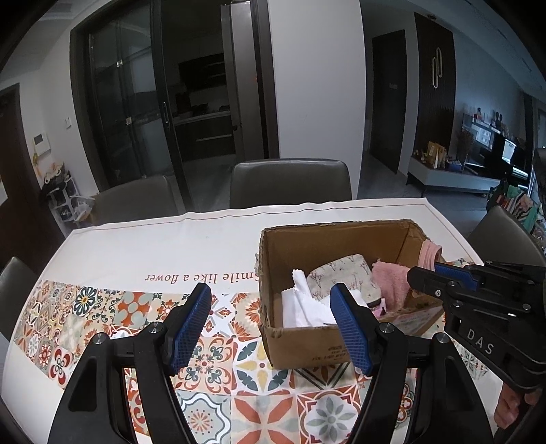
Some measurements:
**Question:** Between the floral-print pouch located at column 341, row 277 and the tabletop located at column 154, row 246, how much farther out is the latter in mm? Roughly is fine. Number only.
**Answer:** 229

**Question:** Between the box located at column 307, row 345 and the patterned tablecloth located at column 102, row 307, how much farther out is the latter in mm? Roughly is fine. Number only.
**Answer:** 155

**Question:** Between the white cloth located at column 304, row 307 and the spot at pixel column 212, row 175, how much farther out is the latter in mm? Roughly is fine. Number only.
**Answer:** 2354

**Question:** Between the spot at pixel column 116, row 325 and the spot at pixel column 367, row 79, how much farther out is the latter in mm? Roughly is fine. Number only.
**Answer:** 2152

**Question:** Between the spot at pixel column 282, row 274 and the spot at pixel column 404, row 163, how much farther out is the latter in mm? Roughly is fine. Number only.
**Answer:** 1881

